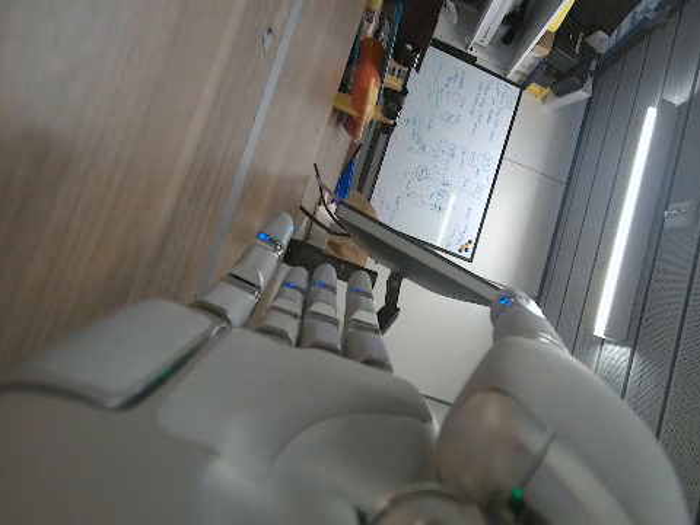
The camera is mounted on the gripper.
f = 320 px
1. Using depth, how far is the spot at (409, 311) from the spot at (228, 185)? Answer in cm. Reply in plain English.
A string stretched from the spot at (409, 311) to the spot at (228, 185) would measure 212 cm.
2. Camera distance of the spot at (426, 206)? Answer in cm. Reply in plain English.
Along the camera's viewing axis, the spot at (426, 206) is 208 cm out.
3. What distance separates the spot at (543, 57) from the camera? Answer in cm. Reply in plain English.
Relative to the camera, the spot at (543, 57) sits at a depth of 204 cm.
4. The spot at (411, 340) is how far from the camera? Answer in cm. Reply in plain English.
The spot at (411, 340) is at a depth of 228 cm.
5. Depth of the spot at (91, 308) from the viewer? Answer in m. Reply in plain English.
The z-distance from the camera to the spot at (91, 308) is 0.16 m.
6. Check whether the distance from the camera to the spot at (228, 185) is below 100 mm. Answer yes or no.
no
